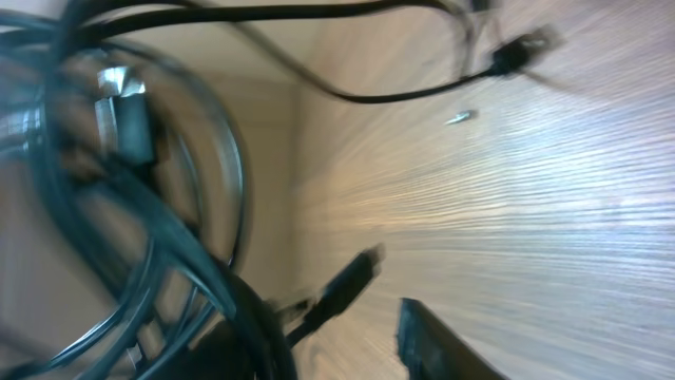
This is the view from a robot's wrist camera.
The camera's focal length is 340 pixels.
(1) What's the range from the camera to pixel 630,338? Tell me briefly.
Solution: 15.8 centimeters from the camera.
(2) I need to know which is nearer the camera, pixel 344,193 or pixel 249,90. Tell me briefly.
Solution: Pixel 344,193 is closest.
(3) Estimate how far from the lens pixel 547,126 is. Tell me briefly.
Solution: 20.2 centimeters.
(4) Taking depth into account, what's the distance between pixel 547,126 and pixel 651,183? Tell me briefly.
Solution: It's about 6.2 centimeters.
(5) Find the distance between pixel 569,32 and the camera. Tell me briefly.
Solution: About 19.1 centimeters.
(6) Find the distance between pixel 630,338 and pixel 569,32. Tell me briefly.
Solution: Around 16.2 centimeters.
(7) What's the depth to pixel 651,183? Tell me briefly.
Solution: 15.2 centimeters.
